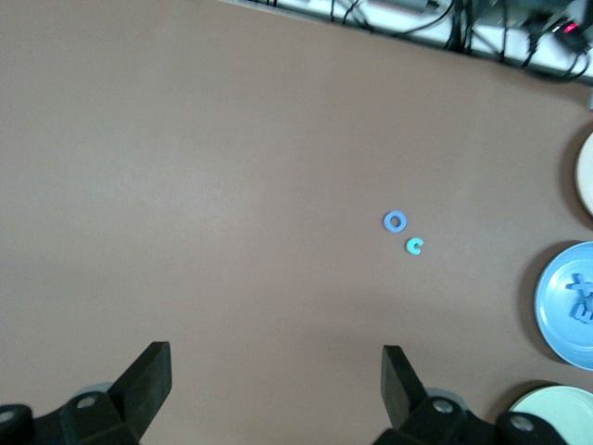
Measured from the camera, the closer of the point at (x=397, y=401) and the point at (x=23, y=321) is the point at (x=397, y=401).
The point at (x=372, y=280) lies at roughly 22.0 inches from the camera.
A string stretched from the point at (x=372, y=280) to the point at (x=397, y=401) would measure 17.4 inches.
